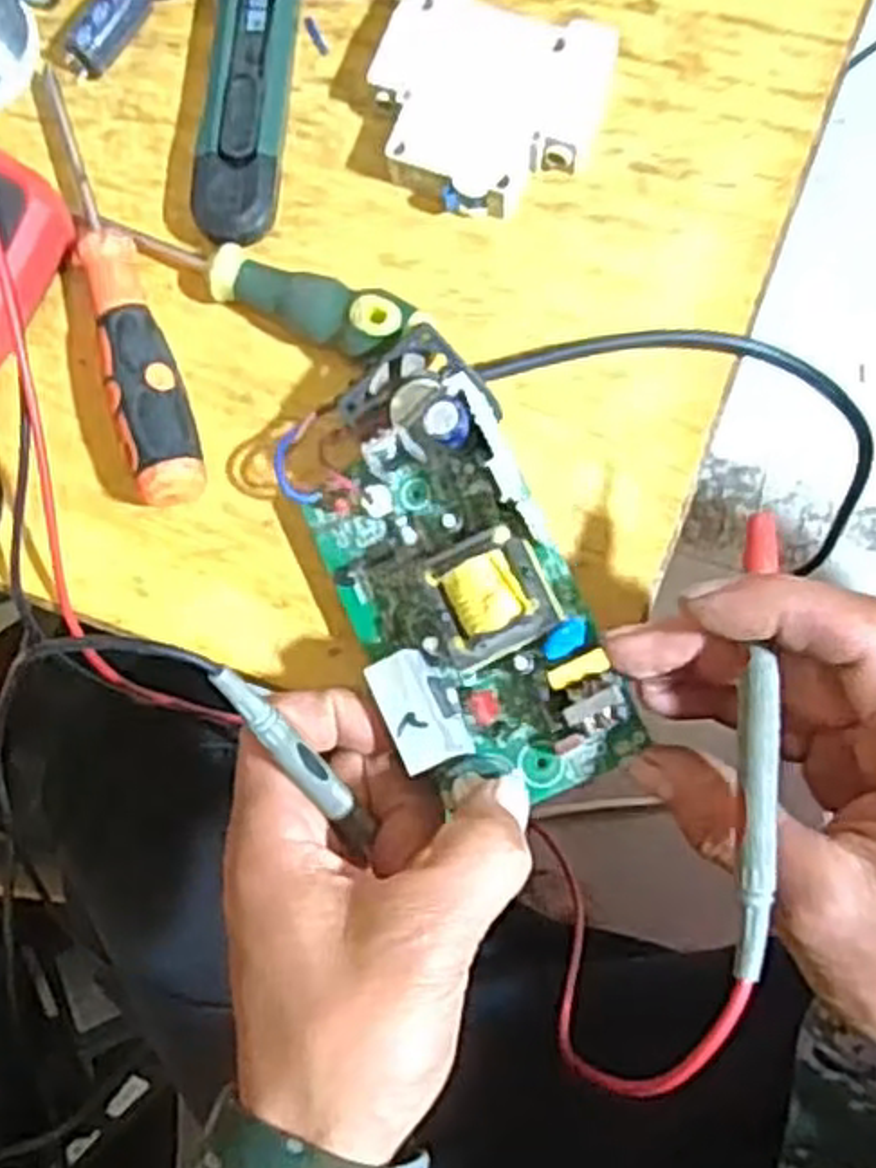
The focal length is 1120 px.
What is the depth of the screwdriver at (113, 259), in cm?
39.2
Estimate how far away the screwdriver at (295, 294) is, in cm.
38.6
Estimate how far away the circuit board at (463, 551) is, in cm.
34.7
